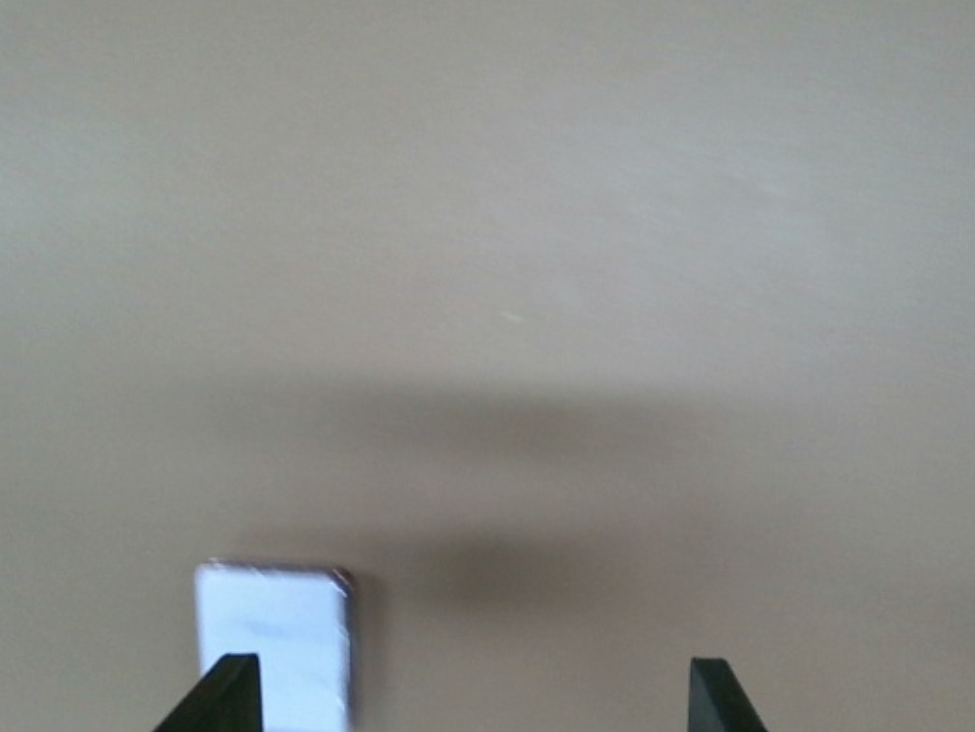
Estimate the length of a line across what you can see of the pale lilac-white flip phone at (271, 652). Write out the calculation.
Actual span ≈ 7.9 cm
Edges: (199, 649), (354, 656)
Apparent span = √((354 − 199)² + (656 − 649)²) = 155 px
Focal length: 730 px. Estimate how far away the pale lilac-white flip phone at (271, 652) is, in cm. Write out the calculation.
Depth = focal length × actual span ÷ apparent span = 730 × 7.9 ÷ 155 = 37.2 cm
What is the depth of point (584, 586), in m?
0.349
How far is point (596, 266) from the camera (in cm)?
32.8
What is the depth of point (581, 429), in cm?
33.9
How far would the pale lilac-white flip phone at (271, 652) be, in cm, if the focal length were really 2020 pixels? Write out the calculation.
Depth = focal length × actual span ÷ apparent span = 2020 × 7.9 ÷ 155 = 103.0 cm
